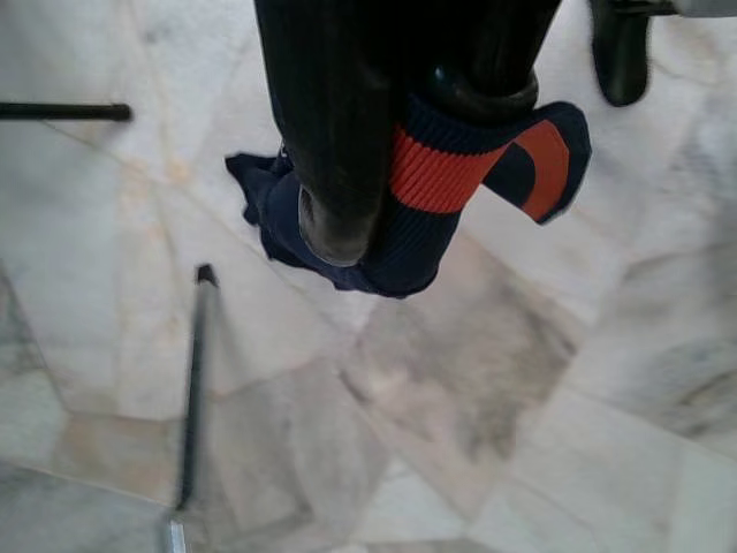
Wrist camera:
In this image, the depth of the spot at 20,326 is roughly 68.5 cm.
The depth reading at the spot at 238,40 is 61.0 cm.
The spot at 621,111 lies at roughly 61.8 cm from the camera.
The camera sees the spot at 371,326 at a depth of 67.6 cm.
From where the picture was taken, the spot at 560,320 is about 67.2 cm away.
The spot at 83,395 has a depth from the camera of 70.7 cm.
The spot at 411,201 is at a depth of 6.7 cm.
